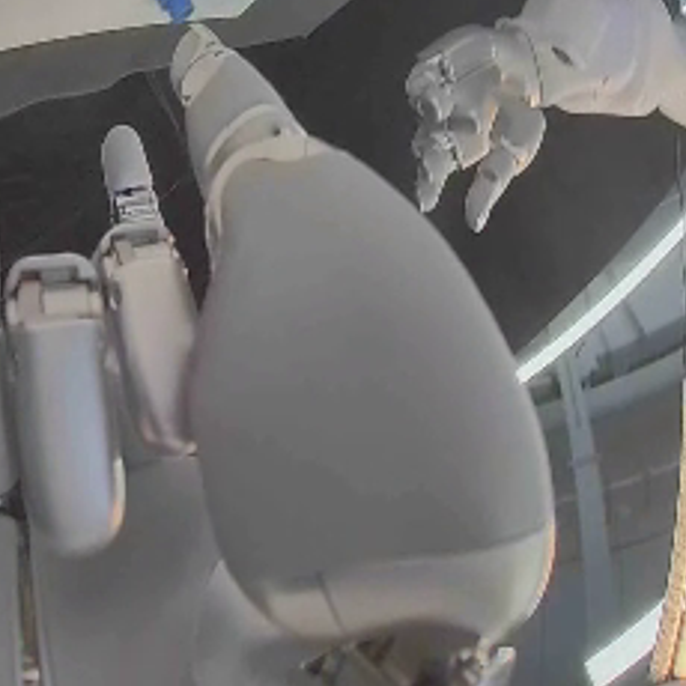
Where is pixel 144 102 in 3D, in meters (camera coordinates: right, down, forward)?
(-0.432, -0.420, 0.737)

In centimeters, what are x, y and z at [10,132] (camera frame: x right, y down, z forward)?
(-56.5, -26.7, 47.9)

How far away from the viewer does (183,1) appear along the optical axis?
180 millimetres

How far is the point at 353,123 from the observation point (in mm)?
951

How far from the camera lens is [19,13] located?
10.5 centimetres

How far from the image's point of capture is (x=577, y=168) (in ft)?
3.71

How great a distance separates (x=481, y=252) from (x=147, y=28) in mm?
1095

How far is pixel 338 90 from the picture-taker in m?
0.91

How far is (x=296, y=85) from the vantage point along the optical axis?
0.89 metres

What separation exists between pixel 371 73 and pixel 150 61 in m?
0.73

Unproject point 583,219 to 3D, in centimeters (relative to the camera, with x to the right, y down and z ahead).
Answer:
(80.5, -27.2, 121.2)

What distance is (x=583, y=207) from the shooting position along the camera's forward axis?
1.19 m

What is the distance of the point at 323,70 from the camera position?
877 millimetres

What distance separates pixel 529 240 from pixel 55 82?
1.27 m

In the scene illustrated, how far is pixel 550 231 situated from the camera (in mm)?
1195
